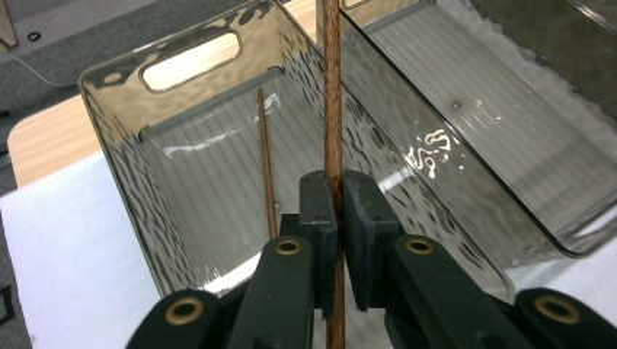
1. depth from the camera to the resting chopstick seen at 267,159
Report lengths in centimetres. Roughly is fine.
around 27 centimetres
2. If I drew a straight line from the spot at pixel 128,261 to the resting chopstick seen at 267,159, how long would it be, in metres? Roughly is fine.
around 0.13 metres
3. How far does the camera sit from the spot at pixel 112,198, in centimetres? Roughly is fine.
around 26 centimetres
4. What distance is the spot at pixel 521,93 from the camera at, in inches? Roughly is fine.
around 12 inches
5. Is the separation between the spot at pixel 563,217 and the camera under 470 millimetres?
yes
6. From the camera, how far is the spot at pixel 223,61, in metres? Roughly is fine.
around 0.28 metres
